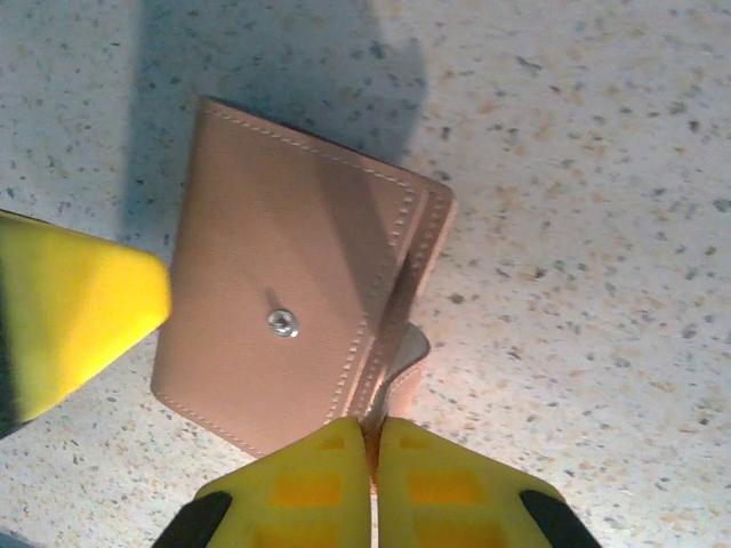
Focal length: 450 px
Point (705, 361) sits 4.8 inches from the camera.
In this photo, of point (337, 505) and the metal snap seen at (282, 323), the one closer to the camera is point (337, 505).
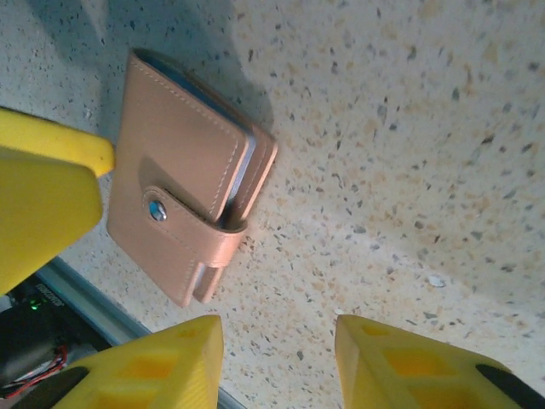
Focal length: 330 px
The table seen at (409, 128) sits 4.0 inches from the camera.
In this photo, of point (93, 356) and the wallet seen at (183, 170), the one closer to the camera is point (93, 356).
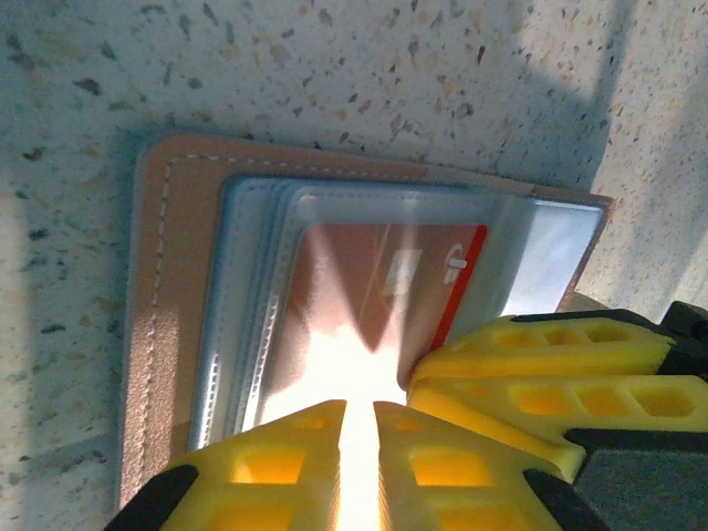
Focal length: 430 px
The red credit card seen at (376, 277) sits 3.5 inches from the camera.
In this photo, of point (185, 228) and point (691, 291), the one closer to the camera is point (185, 228).
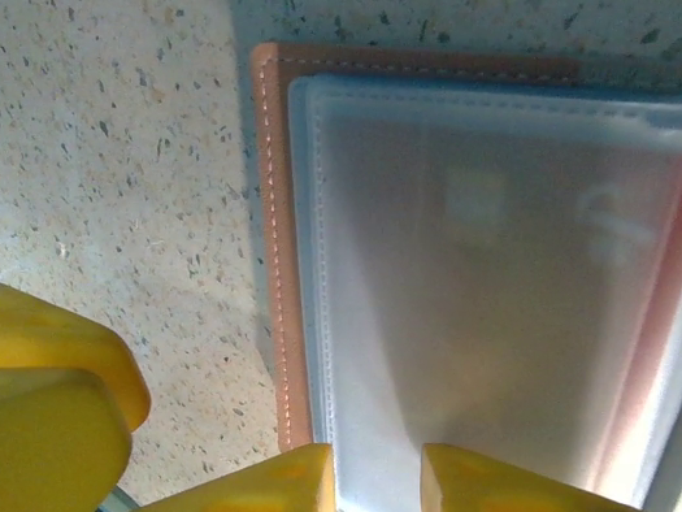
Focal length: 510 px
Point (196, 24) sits 4.4 inches from the camera.
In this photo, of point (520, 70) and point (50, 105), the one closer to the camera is point (520, 70).
